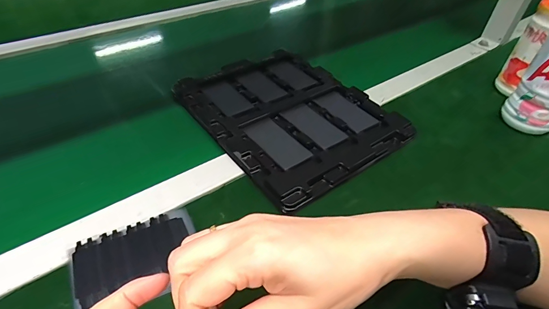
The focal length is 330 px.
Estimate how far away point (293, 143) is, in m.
0.444
